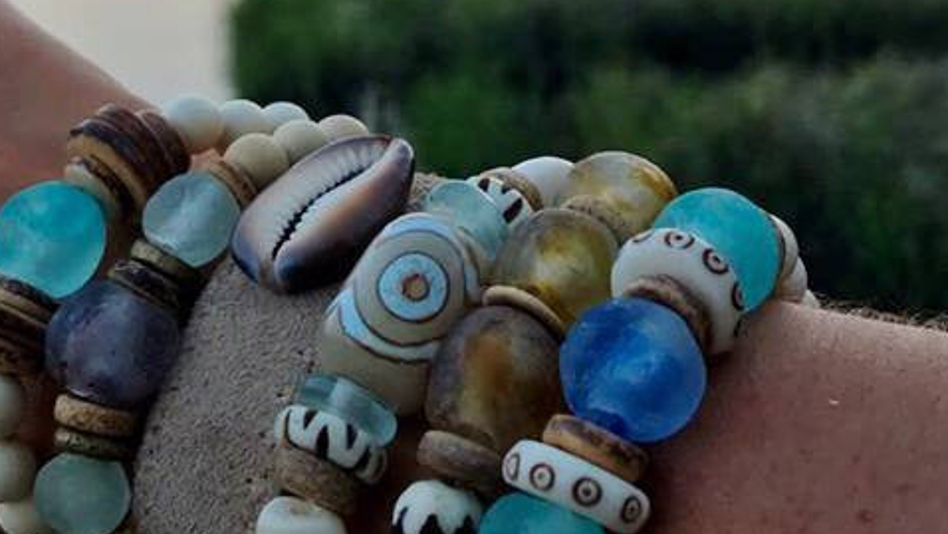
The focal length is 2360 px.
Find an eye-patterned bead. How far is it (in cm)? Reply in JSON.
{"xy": [397, 310], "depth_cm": 28.4}
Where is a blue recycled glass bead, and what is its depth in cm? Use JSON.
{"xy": [633, 370], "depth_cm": 26.8}
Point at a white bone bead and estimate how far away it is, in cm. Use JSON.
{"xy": [576, 485], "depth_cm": 26.3}
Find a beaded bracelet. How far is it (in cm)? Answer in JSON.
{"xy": [108, 320], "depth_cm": 30.6}
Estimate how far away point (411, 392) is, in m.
0.29
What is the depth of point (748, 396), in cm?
27.3
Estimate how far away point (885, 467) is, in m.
0.26
